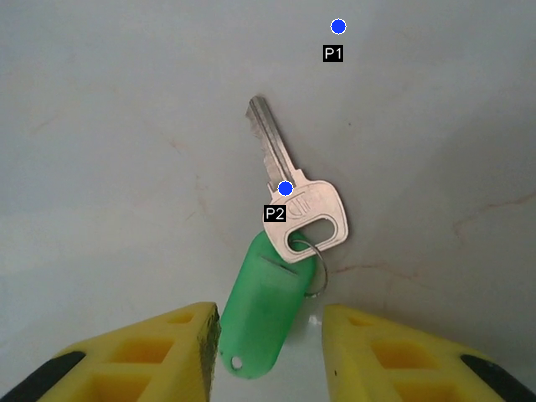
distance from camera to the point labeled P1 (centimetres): 8.9
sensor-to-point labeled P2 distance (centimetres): 9.9
